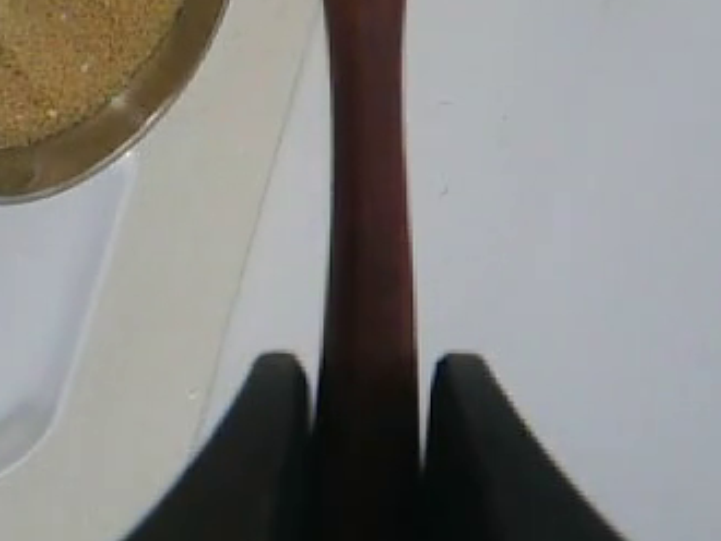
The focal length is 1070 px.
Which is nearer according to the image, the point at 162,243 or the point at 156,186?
the point at 156,186

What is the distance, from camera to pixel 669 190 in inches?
19.58

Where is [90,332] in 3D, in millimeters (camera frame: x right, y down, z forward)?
(-138, 31, 562)

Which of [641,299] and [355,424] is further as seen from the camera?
[641,299]

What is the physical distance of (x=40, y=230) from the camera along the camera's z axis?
475 millimetres

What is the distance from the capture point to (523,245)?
1.813 feet

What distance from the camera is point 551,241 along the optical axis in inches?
21.32

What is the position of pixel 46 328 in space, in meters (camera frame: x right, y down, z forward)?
(-0.150, 0.027, 0.524)

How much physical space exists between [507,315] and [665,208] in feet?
0.36

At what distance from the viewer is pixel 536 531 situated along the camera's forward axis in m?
0.09

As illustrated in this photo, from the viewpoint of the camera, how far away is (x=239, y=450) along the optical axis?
0.314 ft

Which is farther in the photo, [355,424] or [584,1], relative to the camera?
[584,1]

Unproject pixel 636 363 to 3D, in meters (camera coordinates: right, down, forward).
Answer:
(0.136, 0.045, 0.537)

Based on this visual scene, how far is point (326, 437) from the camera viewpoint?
0.341ft

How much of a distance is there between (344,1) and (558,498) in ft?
0.17

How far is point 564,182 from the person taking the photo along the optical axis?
527 mm

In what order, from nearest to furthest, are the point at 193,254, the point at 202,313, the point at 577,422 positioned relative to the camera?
the point at 577,422, the point at 193,254, the point at 202,313

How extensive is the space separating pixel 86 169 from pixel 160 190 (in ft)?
0.56

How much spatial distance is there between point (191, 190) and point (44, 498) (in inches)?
7.63

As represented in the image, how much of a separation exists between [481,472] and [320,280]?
549 mm

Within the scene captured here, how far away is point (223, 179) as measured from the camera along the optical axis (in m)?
0.59

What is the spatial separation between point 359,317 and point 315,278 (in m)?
0.54

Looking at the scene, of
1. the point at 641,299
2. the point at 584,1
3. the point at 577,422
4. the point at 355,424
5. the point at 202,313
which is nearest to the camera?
the point at 355,424
